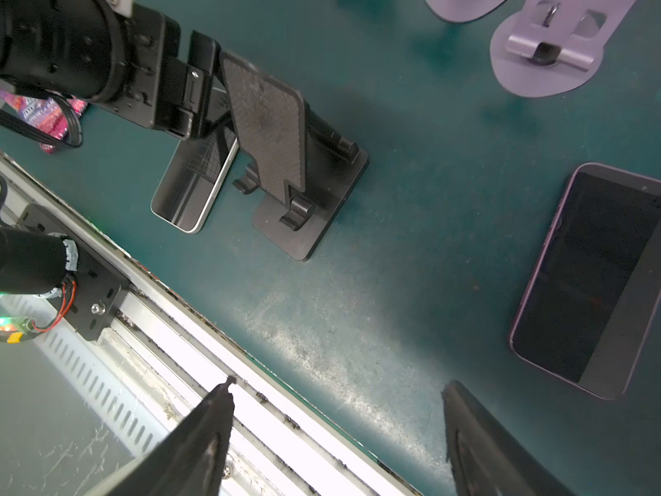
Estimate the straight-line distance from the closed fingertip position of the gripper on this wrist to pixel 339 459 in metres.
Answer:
0.175

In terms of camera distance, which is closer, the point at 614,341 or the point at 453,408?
the point at 453,408

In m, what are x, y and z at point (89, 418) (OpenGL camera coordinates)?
(-0.246, -0.162, -0.297)

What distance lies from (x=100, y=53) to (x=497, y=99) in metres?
0.289

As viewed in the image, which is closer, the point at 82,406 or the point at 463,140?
the point at 463,140

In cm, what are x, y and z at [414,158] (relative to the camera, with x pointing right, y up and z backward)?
(7.7, 7.5, -24.8)

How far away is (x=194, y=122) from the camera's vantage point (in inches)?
7.82

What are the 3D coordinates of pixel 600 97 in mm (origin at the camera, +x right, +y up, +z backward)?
(217, 114, -214)

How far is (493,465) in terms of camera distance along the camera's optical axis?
65mm

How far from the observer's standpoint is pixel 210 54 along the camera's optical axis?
0.189 m

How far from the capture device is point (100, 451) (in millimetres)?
286

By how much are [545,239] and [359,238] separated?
0.475 feet

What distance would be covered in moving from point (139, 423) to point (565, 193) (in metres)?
0.420

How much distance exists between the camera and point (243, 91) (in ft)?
0.551

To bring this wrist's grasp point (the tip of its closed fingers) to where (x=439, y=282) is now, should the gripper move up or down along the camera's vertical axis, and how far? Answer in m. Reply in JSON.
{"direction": "up", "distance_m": 0.022}

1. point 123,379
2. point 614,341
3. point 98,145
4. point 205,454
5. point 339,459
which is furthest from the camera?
point 98,145

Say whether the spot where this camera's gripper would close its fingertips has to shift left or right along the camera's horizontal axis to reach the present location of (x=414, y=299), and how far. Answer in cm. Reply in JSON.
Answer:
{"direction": "right", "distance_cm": 6.8}

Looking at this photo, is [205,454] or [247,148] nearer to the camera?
[205,454]

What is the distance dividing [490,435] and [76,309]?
400mm

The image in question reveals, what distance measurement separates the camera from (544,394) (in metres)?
0.196

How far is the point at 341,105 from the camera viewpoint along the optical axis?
0.276 m

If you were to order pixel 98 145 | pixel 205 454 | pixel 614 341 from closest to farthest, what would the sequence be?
pixel 205 454
pixel 614 341
pixel 98 145

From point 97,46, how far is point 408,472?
332mm

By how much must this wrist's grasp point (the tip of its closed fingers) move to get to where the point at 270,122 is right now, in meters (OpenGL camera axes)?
(-0.038, 0.119, -0.072)

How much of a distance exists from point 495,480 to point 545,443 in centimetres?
18.6

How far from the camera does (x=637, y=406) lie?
18.1cm

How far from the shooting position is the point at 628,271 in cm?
18.8
